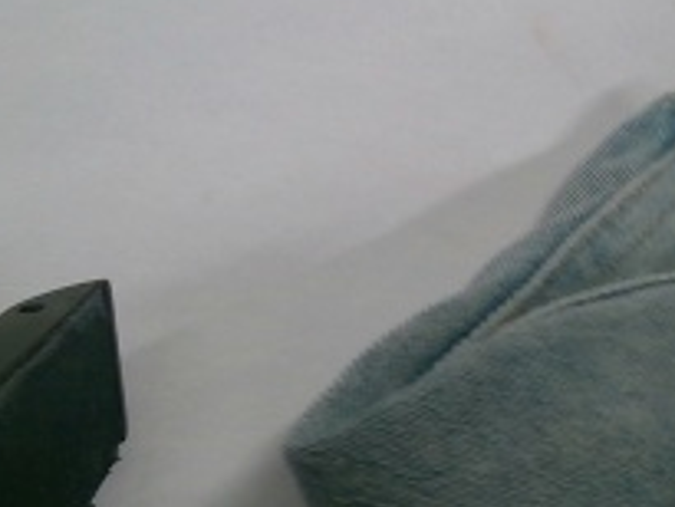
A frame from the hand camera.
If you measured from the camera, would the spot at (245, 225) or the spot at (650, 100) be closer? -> spot at (245, 225)
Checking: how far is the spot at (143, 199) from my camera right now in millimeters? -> 131
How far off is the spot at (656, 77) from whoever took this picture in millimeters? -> 199
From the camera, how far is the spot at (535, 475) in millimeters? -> 76
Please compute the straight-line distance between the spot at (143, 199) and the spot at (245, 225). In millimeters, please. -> 19
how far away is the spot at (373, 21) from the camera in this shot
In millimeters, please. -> 168
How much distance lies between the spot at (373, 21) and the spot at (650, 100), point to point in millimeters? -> 82
